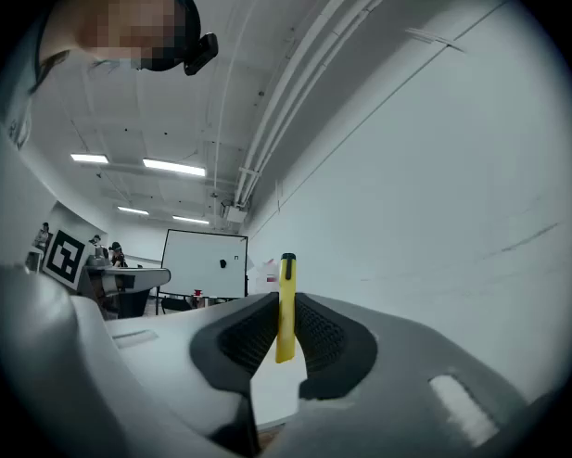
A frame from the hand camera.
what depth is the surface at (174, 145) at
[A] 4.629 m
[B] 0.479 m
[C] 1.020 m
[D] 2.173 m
D
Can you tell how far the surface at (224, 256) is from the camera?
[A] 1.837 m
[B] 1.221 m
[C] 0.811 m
A
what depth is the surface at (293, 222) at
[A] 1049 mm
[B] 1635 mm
B
